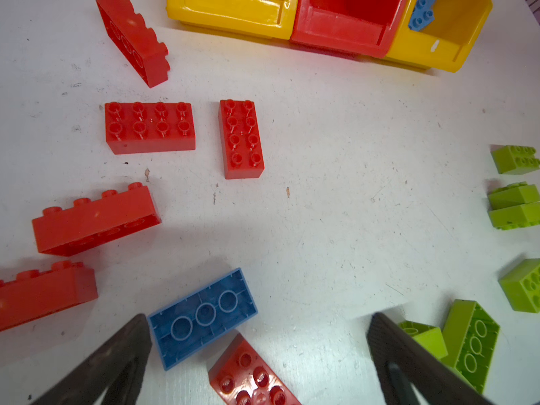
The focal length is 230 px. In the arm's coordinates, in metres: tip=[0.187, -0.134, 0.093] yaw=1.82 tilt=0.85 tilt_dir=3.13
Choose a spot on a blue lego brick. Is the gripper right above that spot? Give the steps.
Blue lego brick: pixel (199, 318)
Where the gripper would land: (227, 312)
Error right in the picture: about -0.018 m
Error up in the picture: about -0.004 m
Picture right, in the arm's axes = (cos(yaw), sin(yaw)) = (cos(1.82), sin(1.82)) = (-0.247, 0.969)
Picture up, in the arm's axes = (-sin(yaw), cos(yaw)) = (-0.969, -0.247)
Move = error right * picture right + error up * picture up = -0.018 * (-0.247, 0.969) + (-0.004) * (-0.969, -0.247) = (0.008, -0.016) m
Goal = tip + move = (0.187, -0.134) + (0.008, -0.016) = (0.195, -0.150) m
Length of the move = sqrt(0.008^2 + (-0.016)^2) = 0.018 m
Lined up (within 0.02 m)? 0.018 < 0.02, so yes
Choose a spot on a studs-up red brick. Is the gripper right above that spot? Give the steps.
Studs-up red brick: pixel (238, 115)
Where the gripper would land: (227, 312)
Error right in the picture: about 0.001 m
Error up in the picture: about 0.149 m
Picture right, in the arm's axes = (cos(yaw), sin(yaw)) = (cos(1.82), sin(1.82)) = (-0.247, 0.969)
Picture up, in the arm's axes = (-sin(yaw), cos(yaw)) = (-0.969, -0.247)
Move = error right * picture right + error up * picture up = 0.001 * (-0.247, 0.969) + 0.149 * (-0.969, -0.247) = (-0.145, -0.036) m
Goal = tip + move = (0.187, -0.134) + (-0.145, -0.036) = (0.042, -0.170) m
Length of the move = sqrt((-0.145)^2 + (-0.036)^2) = 0.149 m
Lined up (within 0.02 m)? 0.149 >= 0.02, so no
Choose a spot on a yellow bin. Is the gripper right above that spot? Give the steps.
Yellow bin: pixel (438, 47)
Where the gripper would land: (227, 312)
Error right in the picture: about 0.240 m
Error up in the picture: about 0.272 m
Picture right, in the arm's axes = (cos(yaw), sin(yaw)) = (cos(1.82), sin(1.82)) = (-0.247, 0.969)
Picture up, in the arm's axes = (-sin(yaw), cos(yaw)) = (-0.969, -0.247)
Move = error right * picture right + error up * picture up = 0.240 * (-0.247, 0.969) + 0.272 * (-0.969, -0.247) = (-0.323, 0.165) m
Goal = tip + move = (0.187, -0.134) + (-0.323, 0.165) = (-0.136, 0.031) m
Length of the move = sqrt((-0.323)^2 + 0.165^2) = 0.363 m
Lined up (within 0.02 m)? 0.363 >= 0.02, so no
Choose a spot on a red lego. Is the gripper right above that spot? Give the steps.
Red lego: pixel (8, 308)
Where the gripper would land: (227, 312)
Error right in the picture: about -0.116 m
Error up in the picture: about 0.006 m
Picture right, in the arm's axes = (cos(yaw), sin(yaw)) = (cos(1.82), sin(1.82)) = (-0.247, 0.969)
Picture up, in the arm's axes = (-sin(yaw), cos(yaw)) = (-0.969, -0.247)
Move = error right * picture right + error up * picture up = -0.116 * (-0.247, 0.969) + 0.006 * (-0.969, -0.247) = (0.023, -0.114) m
Goal = tip + move = (0.187, -0.134) + (0.023, -0.114) = (0.210, -0.248) m
Length of the move = sqrt(0.023^2 + (-0.114)^2) = 0.116 m
Lined up (within 0.02 m)? 0.116 >= 0.02, so no
